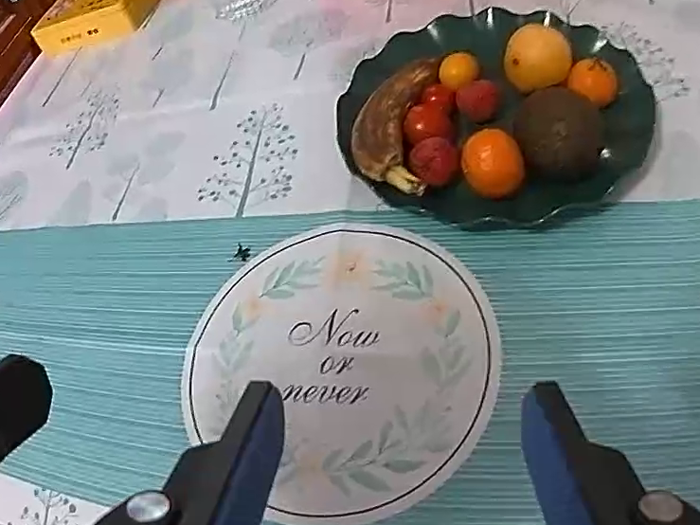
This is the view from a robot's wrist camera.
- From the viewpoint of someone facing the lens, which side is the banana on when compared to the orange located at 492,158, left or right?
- right
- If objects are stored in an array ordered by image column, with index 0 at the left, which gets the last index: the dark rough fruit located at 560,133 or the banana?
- the dark rough fruit
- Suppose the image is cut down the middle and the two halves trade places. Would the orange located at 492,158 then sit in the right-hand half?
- no
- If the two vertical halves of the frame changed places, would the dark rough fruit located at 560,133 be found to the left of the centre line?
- yes
